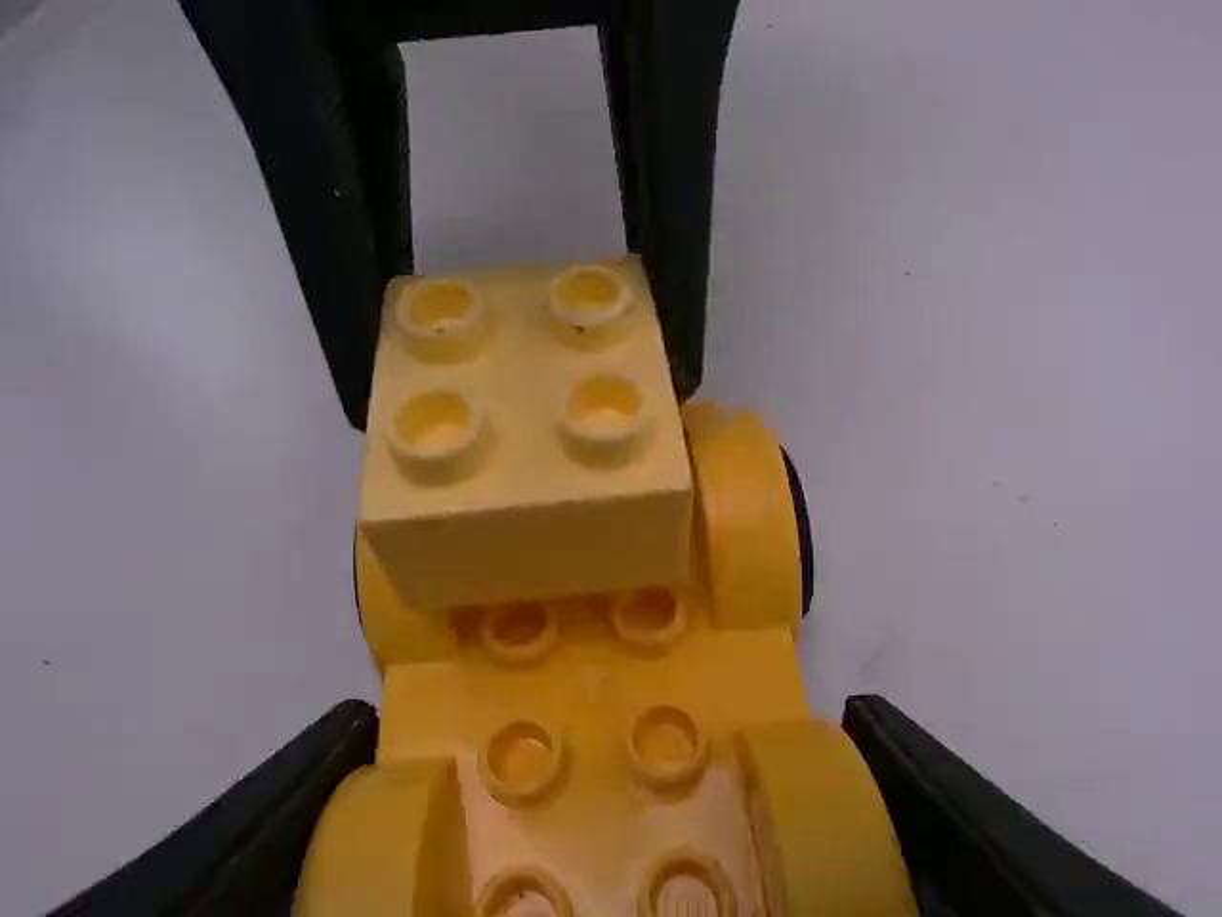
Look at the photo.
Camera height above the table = 10.6 cm
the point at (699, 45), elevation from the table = 7.3 cm
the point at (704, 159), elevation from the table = 6.3 cm
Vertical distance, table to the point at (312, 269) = 6.0 cm
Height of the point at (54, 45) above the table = 0.0 cm
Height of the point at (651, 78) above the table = 7.1 cm
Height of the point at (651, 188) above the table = 6.2 cm
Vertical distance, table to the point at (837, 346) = 0.0 cm
